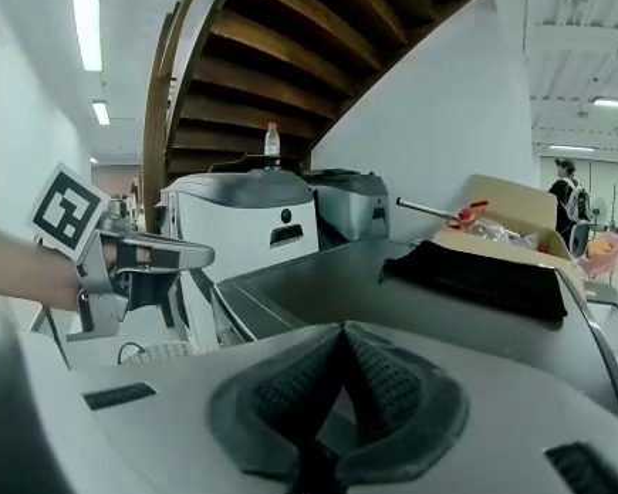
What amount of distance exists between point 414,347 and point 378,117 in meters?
1.741

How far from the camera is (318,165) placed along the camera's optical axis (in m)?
1.929

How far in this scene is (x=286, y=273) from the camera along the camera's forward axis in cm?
45.6

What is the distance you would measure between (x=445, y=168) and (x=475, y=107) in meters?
0.464

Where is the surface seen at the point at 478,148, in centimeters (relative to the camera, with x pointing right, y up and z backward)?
(106.7, 61.5, -101.1)

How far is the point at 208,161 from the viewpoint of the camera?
163.3cm

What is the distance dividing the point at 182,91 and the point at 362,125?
4.216 ft

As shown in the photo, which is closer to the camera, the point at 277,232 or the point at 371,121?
the point at 277,232

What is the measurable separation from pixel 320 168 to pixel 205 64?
49.96 inches

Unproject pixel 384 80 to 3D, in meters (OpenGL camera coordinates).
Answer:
(0.532, 1.259, -1.258)

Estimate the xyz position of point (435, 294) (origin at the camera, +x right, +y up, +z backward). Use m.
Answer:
(0.212, -0.088, -0.327)

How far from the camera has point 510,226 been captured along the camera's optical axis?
2.845ft

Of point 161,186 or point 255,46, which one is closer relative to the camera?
point 255,46

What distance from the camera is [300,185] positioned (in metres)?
0.830

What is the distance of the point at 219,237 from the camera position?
0.657 m

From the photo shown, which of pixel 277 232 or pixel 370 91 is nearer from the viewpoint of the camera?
pixel 277 232

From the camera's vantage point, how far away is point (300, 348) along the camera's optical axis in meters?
0.089

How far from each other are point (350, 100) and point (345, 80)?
0.197m

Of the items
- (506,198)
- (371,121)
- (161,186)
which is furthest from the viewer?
(371,121)

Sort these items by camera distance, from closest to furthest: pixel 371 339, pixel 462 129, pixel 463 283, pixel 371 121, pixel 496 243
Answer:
pixel 371 339 → pixel 463 283 → pixel 496 243 → pixel 462 129 → pixel 371 121

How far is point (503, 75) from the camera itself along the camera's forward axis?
2.438 ft

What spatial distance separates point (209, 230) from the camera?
65.6 centimetres

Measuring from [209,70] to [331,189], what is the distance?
98.4cm
